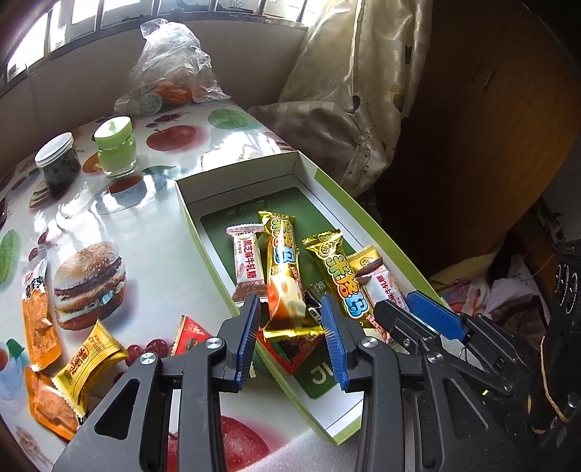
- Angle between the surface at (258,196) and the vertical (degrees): 85
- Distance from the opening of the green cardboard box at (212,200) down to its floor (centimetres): 3.3
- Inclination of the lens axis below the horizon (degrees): 51
